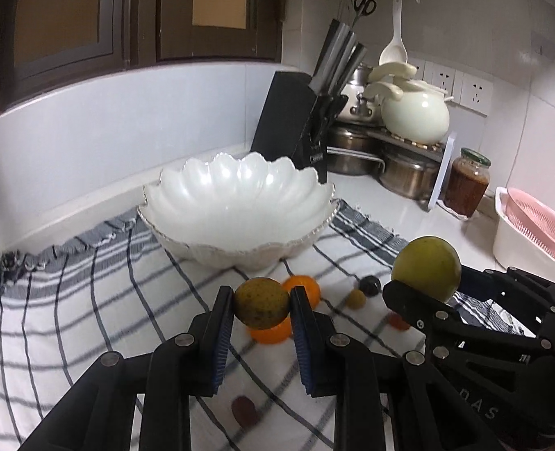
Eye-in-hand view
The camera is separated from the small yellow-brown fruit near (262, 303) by 109 mm.
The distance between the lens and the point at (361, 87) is 496 mm.
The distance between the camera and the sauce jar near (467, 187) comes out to 445 mm.
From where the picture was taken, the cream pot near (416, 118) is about 412 mm away.
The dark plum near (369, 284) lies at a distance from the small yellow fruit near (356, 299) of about 29 mm.
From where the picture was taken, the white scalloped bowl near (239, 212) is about 417 mm away.
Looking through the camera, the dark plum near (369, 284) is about 285 mm away.
